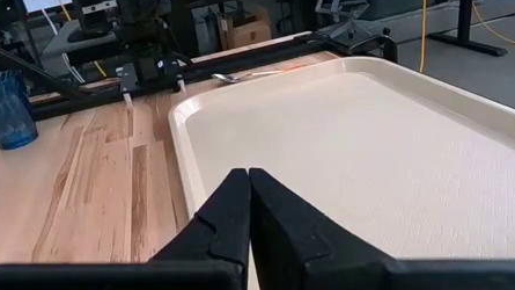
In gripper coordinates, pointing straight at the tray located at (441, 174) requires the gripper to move down.
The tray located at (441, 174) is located 13.0 inches from the end effector's fingertips.
